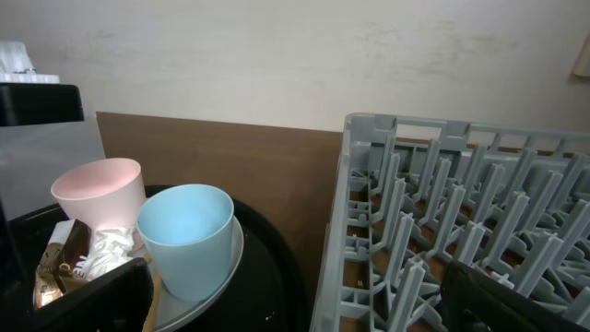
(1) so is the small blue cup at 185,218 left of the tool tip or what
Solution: yes
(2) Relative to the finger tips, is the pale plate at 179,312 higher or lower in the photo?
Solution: In the photo, the pale plate at 179,312 appears lower than the finger tips.
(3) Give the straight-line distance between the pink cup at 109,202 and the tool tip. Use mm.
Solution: The gap between the jaw tips and the pink cup at 109,202 is about 238 mm.
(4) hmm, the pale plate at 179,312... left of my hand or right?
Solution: Relative to my fingers, the pale plate at 179,312 is on my left.
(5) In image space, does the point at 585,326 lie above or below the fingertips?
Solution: The point at 585,326 appears below the fingertips in the photo.
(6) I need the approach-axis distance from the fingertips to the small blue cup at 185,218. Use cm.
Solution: To be level with the small blue cup at 185,218, the gripper must still advance 16.0 cm.
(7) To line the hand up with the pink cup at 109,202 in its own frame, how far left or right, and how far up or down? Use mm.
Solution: To line the gripper up with the pink cup at 109,202 in its own frame, it should move 165 mm left and 70 mm down.
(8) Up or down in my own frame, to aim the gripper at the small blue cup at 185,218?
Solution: In the gripper's own frame, pointing straight at the small blue cup at 185,218 requires the gripper to move down.
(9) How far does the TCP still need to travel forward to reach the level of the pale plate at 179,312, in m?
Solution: The pale plate at 179,312 lies ahead of the gripper tips, along the gripper axis, by 0.105 m.
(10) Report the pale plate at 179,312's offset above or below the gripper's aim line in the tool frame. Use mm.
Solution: The gripper's vertical error to the pale plate at 179,312, expressed in its own frame, is 147 mm down.
